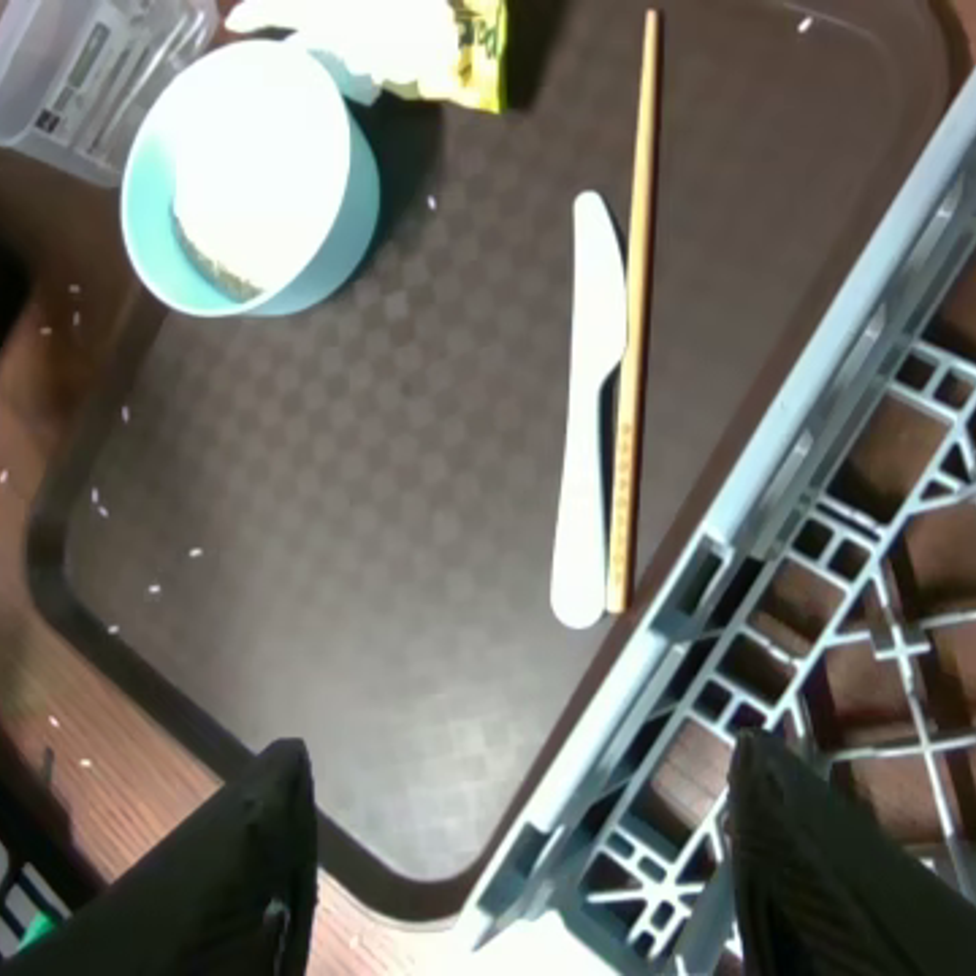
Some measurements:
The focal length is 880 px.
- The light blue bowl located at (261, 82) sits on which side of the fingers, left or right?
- Hmm, left.
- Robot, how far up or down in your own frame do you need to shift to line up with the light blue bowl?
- Looks like 7.2cm up.
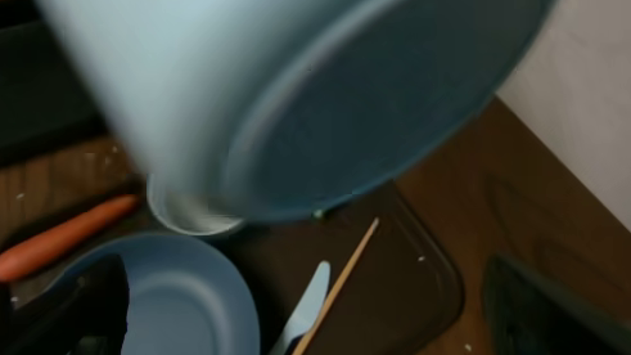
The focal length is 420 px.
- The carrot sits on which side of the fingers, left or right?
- Hmm, left.
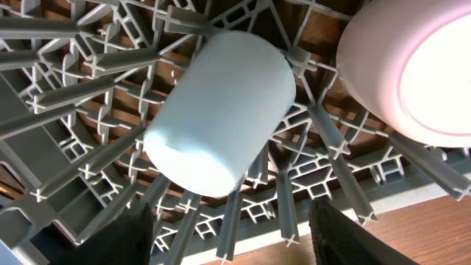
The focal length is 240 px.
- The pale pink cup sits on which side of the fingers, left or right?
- Hmm, right.
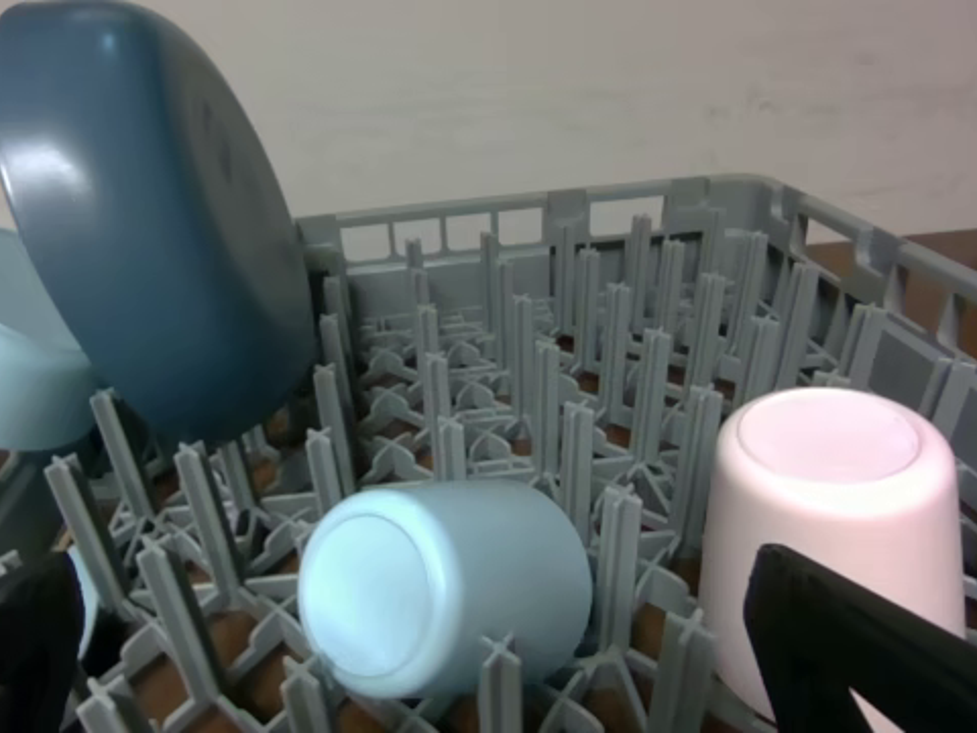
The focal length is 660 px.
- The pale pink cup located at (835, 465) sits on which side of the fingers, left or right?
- Hmm, right.
